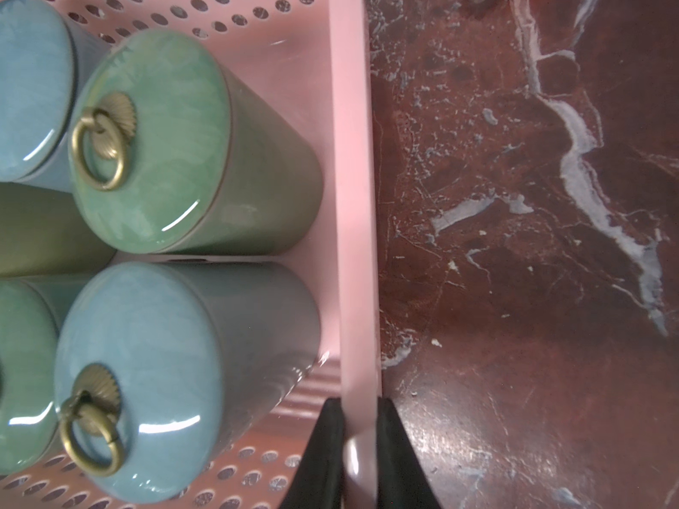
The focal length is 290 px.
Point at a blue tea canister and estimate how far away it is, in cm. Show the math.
Pixel: (187, 345)
Opposite edges: (99, 273), (242, 432)
Apparent size = sqrt((242 - 99)^2 + (432 - 273)^2) = 214 px
Physical size: about 7.7 cm
Depth = focal length * physical size / apparent size = 290 * 7.7 / 214 = 10.4 cm
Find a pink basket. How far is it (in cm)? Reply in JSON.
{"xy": [290, 41], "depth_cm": 18.4}
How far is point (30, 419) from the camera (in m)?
0.120
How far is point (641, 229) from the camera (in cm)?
13.4
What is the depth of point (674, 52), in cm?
13.3
